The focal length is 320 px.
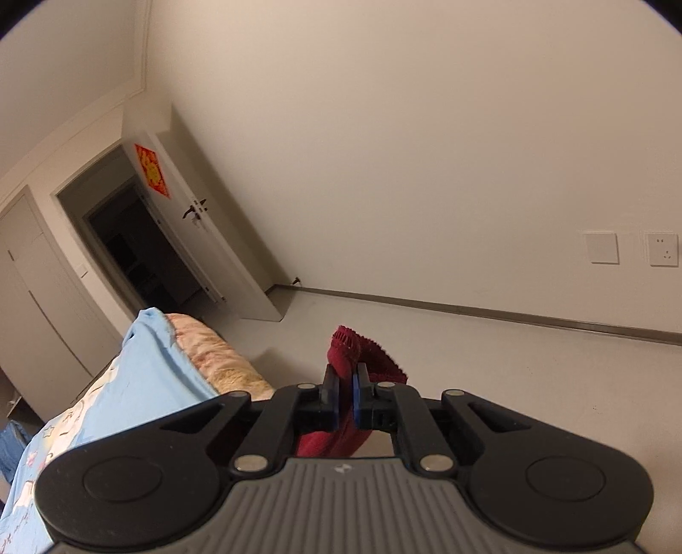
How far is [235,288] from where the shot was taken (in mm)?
2261

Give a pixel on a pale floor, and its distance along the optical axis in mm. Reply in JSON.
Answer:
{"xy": [512, 384], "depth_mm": 821}

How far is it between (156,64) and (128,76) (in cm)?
77.6

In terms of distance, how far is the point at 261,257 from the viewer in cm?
258.0

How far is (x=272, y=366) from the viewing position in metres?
1.712

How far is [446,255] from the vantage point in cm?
116.5

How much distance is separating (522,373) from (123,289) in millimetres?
3283

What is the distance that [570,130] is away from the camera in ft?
1.761

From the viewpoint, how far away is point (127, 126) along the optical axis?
5.784 ft

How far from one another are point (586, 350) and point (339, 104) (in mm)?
1160

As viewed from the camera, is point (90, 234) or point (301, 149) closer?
point (301, 149)

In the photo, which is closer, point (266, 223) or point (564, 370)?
point (564, 370)

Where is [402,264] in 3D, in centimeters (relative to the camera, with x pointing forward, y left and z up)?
(137.8, -24.8, 14.1)

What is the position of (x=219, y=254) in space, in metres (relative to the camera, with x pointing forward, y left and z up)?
(2.048, 0.877, 0.288)

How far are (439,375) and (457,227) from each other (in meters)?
0.516

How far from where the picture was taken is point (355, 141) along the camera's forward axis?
3.576ft

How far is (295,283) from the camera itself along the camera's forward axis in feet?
7.745

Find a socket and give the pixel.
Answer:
(663, 255)

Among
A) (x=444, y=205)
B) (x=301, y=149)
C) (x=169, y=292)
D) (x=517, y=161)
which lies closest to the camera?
(x=517, y=161)
